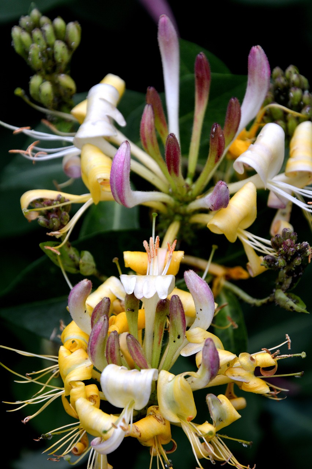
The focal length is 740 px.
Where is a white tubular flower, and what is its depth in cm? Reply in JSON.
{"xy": [125, 398], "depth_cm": 15.6}
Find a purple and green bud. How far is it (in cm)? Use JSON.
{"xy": [174, 332], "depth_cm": 16.7}
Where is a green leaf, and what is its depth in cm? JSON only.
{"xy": [222, 321], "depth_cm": 20.9}
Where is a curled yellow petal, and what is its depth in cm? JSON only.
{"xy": [46, 195], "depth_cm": 19.1}
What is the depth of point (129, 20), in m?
0.233
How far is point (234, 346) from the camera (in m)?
0.204
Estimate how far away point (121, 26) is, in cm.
23.2
